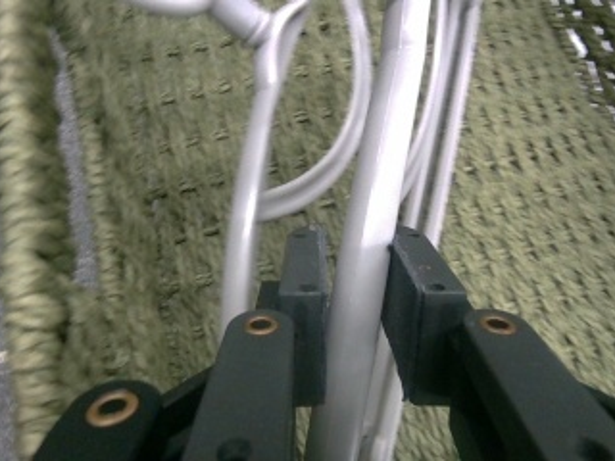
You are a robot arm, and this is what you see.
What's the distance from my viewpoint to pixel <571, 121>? The z-distance from the camera to pixel <571, 121> is 0.223 meters.
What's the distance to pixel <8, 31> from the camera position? From the viewpoint of this photo, pixel <8, 31> is 0.083 meters away.
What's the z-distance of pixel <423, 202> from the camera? Pixel <423, 202> has a depth from the camera of 0.194 meters.
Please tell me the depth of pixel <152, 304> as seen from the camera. The distance between the lens and pixel <152, 304> is 0.162 meters.
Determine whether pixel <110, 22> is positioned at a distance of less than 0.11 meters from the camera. nope
